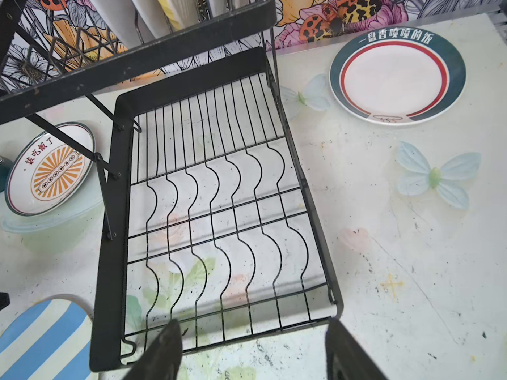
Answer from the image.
Q: Pulling the striped plate @ column 36, row 363 to centre it in the picture: is the trailing edge its left or right side?
A: left
Q: If the striped plate @ column 36, row 363 were slid sideways to the nearer side edge of the photo, which edge would it reach, right or left?
A: left
